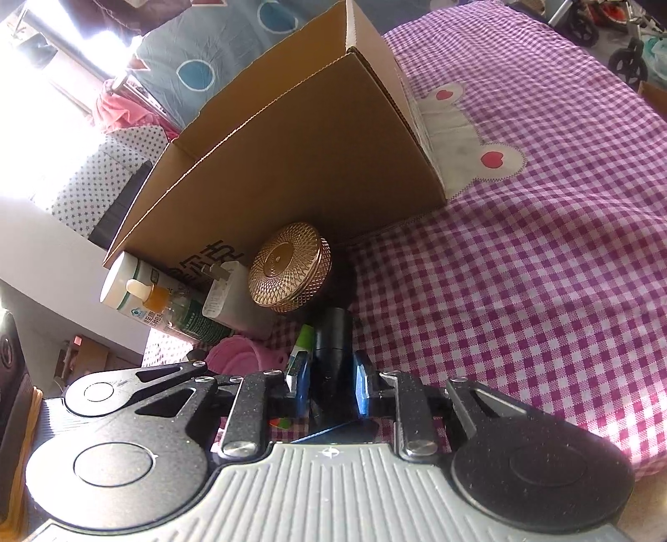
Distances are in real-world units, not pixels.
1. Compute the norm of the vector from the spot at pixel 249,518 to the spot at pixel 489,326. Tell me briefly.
approx 12.8 centimeters
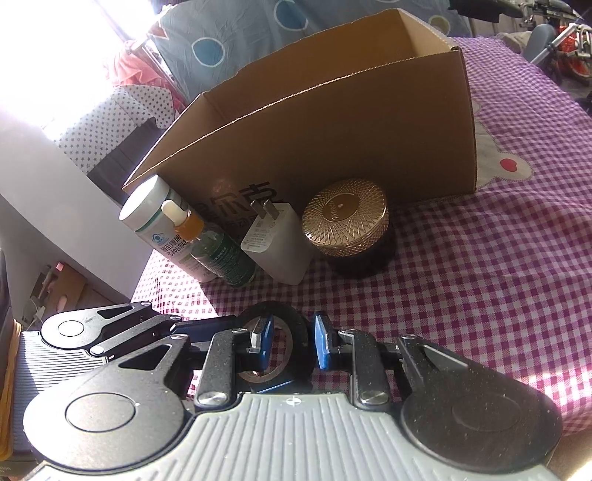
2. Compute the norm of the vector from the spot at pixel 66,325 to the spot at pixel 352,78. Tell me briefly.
approx 21.4 centimeters
